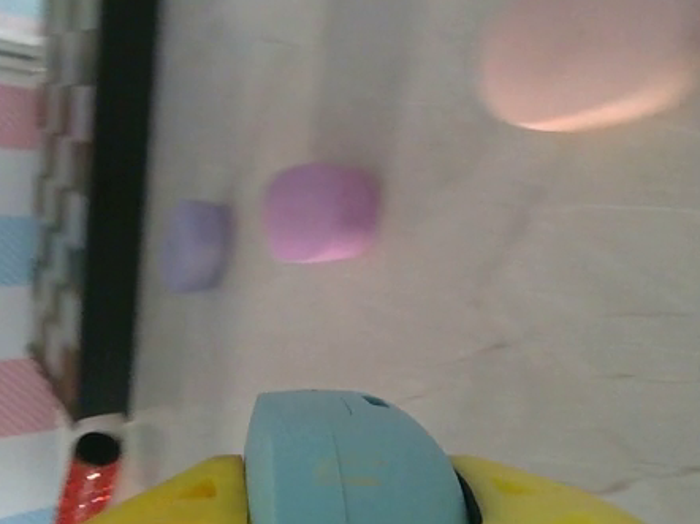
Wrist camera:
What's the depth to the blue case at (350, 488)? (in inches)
around 2.8 in
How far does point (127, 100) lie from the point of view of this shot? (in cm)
around 43.7 cm
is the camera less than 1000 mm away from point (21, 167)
yep
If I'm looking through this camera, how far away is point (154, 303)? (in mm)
around 451 mm
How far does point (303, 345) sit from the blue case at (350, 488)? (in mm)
around 230 mm
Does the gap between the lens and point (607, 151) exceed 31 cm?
nope
